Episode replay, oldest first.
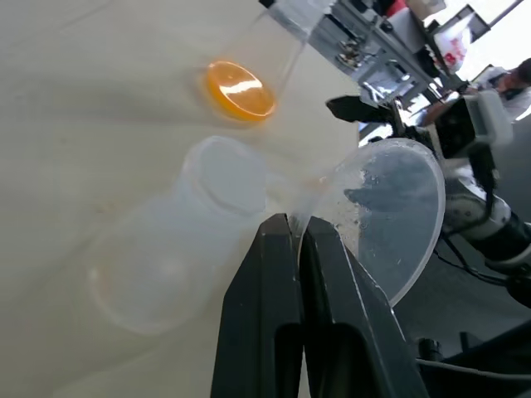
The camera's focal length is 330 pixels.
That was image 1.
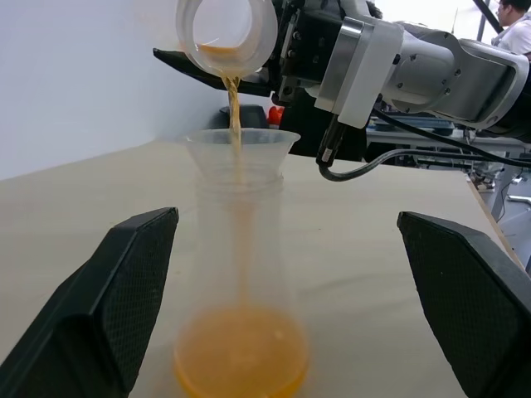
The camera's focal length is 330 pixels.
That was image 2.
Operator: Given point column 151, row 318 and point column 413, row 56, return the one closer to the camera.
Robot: point column 151, row 318
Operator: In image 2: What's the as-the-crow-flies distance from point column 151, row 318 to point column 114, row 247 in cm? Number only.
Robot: 2.2
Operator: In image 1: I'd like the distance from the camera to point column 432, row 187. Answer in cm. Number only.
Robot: 12.9
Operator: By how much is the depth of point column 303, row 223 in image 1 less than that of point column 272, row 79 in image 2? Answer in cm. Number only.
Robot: 14.8
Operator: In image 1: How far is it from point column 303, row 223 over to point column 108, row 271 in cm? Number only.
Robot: 16.4
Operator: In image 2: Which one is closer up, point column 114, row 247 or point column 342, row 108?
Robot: point column 114, row 247
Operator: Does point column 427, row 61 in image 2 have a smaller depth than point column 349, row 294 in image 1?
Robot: No.
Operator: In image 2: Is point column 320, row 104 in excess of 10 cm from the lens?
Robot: Yes.
